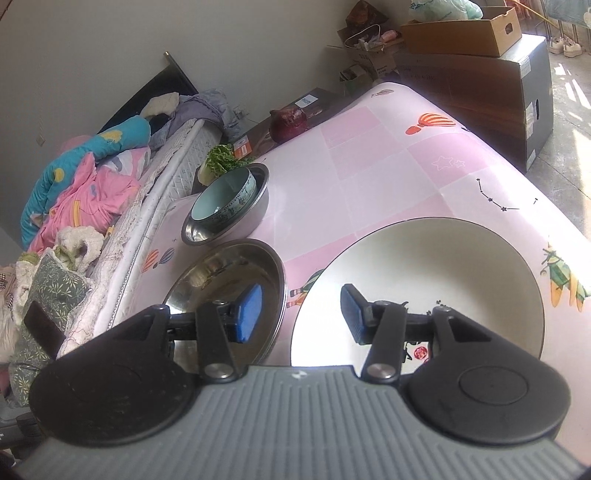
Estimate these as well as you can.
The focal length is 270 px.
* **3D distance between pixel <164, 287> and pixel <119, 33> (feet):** 6.6
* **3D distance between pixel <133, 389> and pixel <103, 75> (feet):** 7.5
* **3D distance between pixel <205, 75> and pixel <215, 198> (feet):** 5.3
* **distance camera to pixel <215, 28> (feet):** 4.7
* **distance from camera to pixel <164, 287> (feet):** 1.4
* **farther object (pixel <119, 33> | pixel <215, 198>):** pixel <119, 33>
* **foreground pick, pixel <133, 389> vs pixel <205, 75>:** pixel <133, 389>
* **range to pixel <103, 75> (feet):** 4.7
